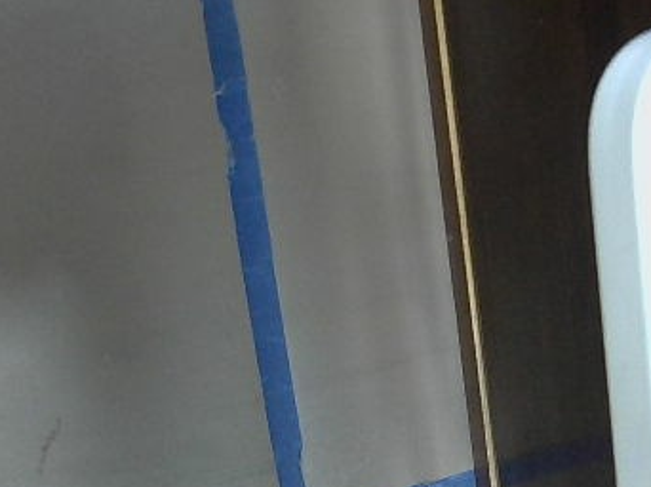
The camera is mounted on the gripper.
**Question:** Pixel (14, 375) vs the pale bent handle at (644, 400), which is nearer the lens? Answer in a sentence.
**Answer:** When pixel (14, 375) and the pale bent handle at (644, 400) are compared by distance to the camera, the closer is the pale bent handle at (644, 400).

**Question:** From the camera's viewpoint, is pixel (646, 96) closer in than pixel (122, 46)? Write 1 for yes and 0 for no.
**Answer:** 1

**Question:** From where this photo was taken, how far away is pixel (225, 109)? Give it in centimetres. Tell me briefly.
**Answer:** The depth of pixel (225, 109) is 26.6 cm.

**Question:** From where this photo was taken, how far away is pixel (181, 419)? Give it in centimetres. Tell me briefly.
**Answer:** The range from the camera to pixel (181, 419) is 27.3 cm.

